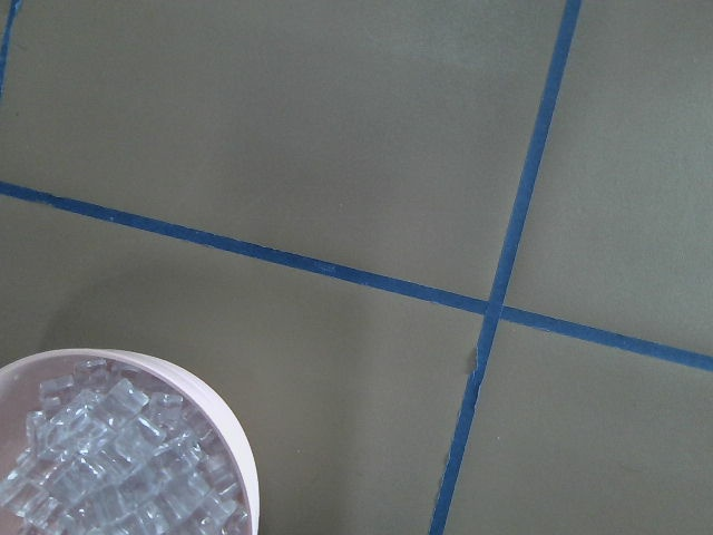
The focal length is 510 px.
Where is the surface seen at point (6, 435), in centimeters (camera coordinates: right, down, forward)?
(-23.5, 11.4, 34.3)

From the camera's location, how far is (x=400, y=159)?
1.211ft

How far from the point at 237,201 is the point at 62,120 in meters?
0.150

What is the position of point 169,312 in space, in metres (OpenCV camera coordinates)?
(-0.141, 0.035, 0.387)

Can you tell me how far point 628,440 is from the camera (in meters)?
0.360

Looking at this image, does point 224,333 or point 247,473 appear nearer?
point 247,473

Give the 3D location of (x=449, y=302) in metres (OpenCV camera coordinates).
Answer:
(0.066, 0.026, 0.368)

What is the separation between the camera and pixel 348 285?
1.228 ft

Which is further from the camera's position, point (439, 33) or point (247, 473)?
point (439, 33)

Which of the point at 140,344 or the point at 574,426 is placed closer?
the point at 574,426

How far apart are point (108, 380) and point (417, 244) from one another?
228 mm

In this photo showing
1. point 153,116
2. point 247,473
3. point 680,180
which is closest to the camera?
point 247,473

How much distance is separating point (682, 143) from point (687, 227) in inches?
2.29

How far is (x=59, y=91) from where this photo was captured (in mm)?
391

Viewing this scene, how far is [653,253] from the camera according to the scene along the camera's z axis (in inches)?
14.00

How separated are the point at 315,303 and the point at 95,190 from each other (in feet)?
0.620

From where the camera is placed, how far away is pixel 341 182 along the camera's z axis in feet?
1.224

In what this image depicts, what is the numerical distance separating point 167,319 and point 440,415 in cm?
21.4

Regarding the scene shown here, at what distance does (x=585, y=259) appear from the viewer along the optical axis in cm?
36.0

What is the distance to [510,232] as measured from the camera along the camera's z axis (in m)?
0.364

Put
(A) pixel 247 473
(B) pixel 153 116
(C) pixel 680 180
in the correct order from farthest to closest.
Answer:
1. (B) pixel 153 116
2. (C) pixel 680 180
3. (A) pixel 247 473

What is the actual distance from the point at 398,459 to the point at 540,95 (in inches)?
10.95

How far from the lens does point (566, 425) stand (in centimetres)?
36.3
